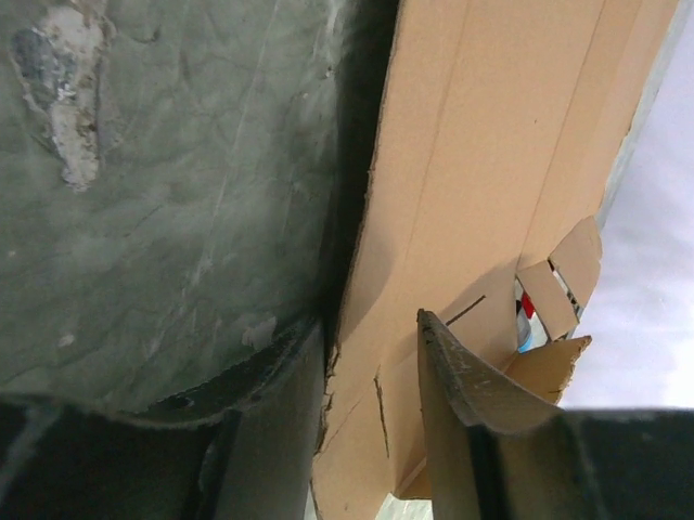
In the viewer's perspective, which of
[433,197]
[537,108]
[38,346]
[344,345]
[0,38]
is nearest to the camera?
[0,38]

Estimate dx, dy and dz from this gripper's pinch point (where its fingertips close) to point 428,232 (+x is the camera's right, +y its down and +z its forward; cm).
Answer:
(2.5, -2.9, 3.7)

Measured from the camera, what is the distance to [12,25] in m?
0.066

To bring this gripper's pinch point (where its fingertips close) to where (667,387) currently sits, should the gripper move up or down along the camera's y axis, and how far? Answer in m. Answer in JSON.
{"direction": "down", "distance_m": 0.216}

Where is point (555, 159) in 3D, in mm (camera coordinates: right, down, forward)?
(137, -66, 296)

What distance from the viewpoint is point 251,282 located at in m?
0.122

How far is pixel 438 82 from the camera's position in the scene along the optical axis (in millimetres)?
147

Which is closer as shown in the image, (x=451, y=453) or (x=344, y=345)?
(x=451, y=453)

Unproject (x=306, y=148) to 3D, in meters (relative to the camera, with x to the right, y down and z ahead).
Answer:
(-0.010, -0.028, 0.119)

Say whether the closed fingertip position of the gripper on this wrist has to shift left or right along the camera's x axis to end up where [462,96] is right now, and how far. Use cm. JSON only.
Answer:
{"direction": "right", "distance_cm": 3.4}

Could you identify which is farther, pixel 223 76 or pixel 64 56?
pixel 223 76

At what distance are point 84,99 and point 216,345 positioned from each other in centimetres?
6.5

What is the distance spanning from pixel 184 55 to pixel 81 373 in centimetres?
6.3

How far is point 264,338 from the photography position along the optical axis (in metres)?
0.136

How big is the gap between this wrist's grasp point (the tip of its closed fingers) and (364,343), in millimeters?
22

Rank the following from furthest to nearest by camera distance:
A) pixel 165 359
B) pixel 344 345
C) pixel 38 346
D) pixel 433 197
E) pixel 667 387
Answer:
pixel 667 387 → pixel 433 197 → pixel 344 345 → pixel 165 359 → pixel 38 346

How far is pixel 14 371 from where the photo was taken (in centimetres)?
8.4

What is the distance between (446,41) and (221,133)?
3.20 inches

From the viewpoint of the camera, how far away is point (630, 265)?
0.798m

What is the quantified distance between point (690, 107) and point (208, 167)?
2.829 ft

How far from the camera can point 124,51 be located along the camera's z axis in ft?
0.255

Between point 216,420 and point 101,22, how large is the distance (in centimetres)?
6.1

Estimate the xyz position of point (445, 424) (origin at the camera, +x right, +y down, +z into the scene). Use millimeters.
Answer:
(16, 27, 74)

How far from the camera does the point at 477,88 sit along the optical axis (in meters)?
0.173

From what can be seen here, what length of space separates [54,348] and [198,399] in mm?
30

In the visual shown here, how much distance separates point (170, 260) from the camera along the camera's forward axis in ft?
0.330
